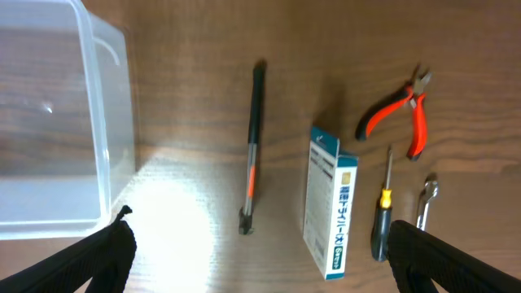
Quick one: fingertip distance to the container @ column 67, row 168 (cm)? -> around 29.7 cm
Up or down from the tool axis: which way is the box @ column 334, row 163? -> down
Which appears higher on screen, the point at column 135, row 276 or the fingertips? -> the fingertips
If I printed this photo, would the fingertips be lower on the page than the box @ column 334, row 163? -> yes
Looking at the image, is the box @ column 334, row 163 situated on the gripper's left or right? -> right
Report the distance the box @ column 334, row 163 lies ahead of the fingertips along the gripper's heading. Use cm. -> around 14.3 cm
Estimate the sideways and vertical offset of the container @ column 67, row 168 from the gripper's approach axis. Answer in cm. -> left 21.8 cm and down 7.6 cm
